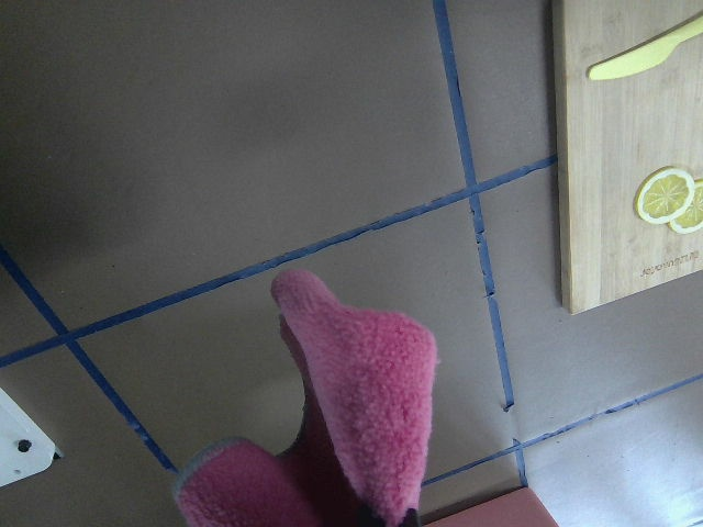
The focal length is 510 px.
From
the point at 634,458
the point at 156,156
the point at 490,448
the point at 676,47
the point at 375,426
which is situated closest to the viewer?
the point at 375,426

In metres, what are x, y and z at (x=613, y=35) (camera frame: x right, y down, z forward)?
(0.213, -0.189, 0.415)

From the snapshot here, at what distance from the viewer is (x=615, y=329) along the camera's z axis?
0.612m

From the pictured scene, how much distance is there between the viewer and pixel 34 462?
0.509 m

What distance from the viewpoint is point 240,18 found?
1.200 ft

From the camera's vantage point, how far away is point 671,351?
65.6 cm

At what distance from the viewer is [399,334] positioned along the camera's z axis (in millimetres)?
151

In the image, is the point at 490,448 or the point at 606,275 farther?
the point at 490,448

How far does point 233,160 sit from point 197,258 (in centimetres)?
9.5

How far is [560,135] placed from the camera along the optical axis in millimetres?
460

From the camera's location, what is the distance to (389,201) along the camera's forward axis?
46.3 centimetres

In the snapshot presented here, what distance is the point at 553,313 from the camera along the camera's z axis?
0.576 metres

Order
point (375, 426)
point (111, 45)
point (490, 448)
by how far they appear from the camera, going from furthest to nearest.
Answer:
1. point (490, 448)
2. point (111, 45)
3. point (375, 426)

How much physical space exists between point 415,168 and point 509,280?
0.172 m

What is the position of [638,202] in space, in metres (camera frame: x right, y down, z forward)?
(0.281, -0.063, 0.500)

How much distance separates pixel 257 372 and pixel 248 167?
0.717 feet

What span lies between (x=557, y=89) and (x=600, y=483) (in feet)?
2.034

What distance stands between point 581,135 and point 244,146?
29.5 centimetres

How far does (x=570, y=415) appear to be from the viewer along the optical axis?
2.211 feet

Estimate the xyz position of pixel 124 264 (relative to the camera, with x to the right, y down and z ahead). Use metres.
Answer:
(-0.194, -0.002, 0.437)

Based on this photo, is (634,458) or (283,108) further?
(634,458)

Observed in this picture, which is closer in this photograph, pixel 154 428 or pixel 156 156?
pixel 156 156

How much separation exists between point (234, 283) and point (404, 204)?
172 millimetres
